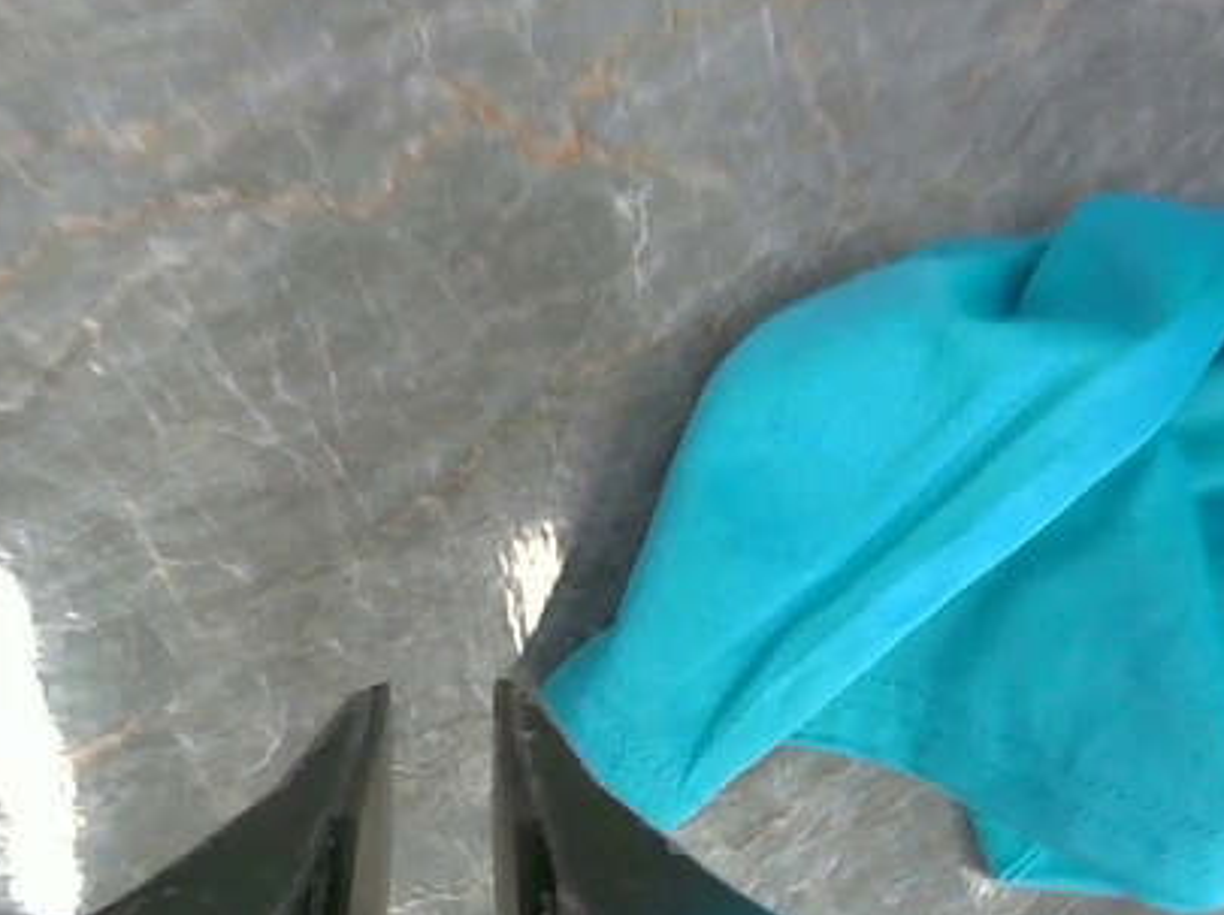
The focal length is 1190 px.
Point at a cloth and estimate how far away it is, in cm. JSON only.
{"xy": [1029, 505], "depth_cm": 24.5}
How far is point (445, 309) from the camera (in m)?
0.275
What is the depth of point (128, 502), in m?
0.263
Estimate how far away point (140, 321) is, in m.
0.261
